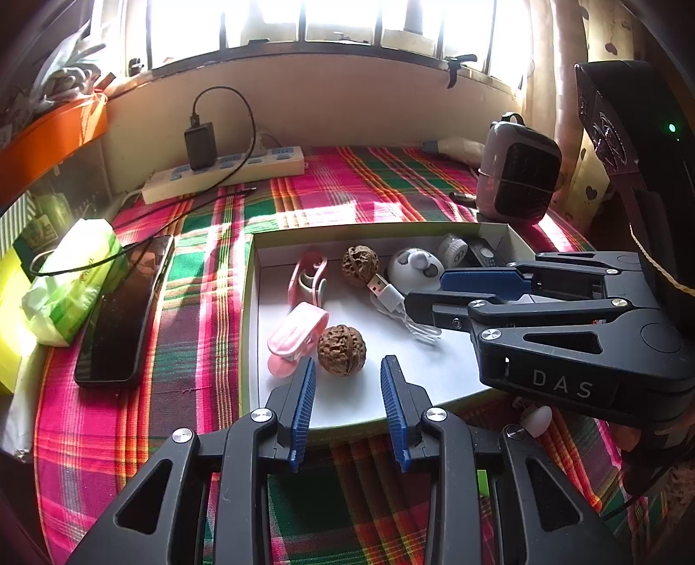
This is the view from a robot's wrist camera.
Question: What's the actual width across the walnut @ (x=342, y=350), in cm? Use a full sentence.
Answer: Width-wise, the walnut @ (x=342, y=350) comes in at 2.7 cm.

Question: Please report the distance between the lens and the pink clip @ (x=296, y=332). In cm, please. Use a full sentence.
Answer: The estimated depth of the pink clip @ (x=296, y=332) from the camera is 14.3 cm.

